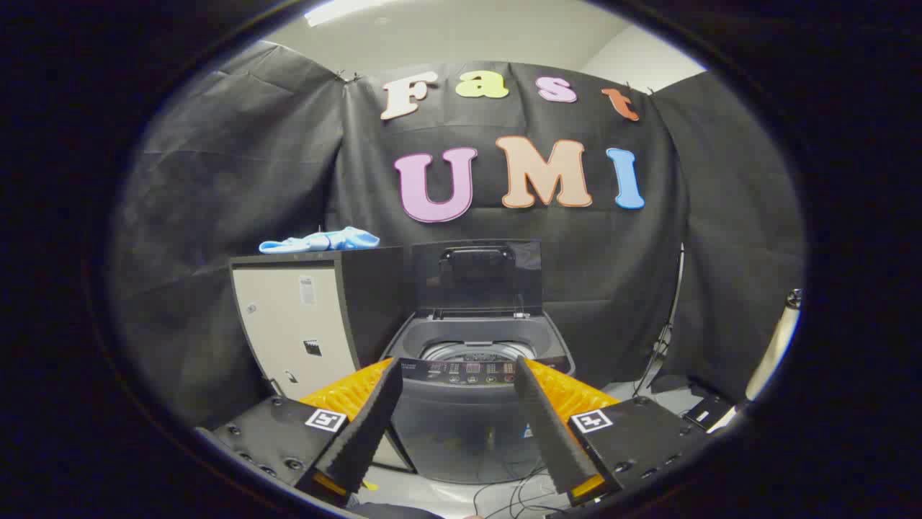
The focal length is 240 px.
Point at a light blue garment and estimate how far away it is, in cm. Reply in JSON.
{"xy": [350, 238], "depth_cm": 46.4}
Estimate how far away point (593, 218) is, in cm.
74.6
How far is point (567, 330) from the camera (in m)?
0.815
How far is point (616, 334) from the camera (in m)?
0.800
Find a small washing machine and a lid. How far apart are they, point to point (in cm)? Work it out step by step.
Small washing machine: at (478, 323), depth ≈ 57.9 cm
Lid: at (475, 274), depth ≈ 60.7 cm
Gap across the image ≈ 13.9 cm
Depth gap = 60.7 - 57.9 = 2.8 cm
Straight-line distance = √(gap across the image² + depth gap²) = √(13.9² + 2.8²) = 14.2 cm
